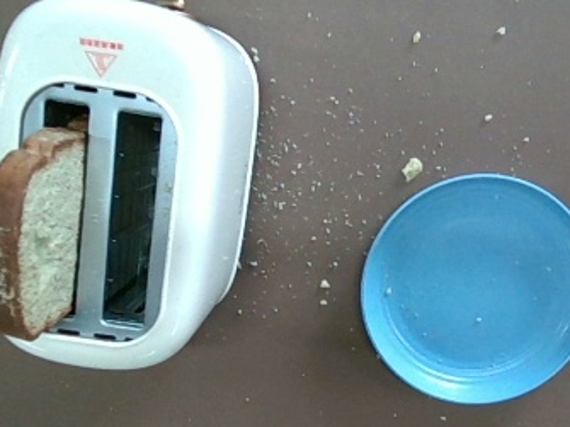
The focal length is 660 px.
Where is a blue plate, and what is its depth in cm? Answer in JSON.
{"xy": [480, 266], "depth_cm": 56.1}
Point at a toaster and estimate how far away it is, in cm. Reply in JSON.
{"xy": [164, 87], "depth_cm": 36.9}
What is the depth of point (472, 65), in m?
0.532
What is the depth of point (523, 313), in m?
0.570
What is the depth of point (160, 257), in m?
0.389
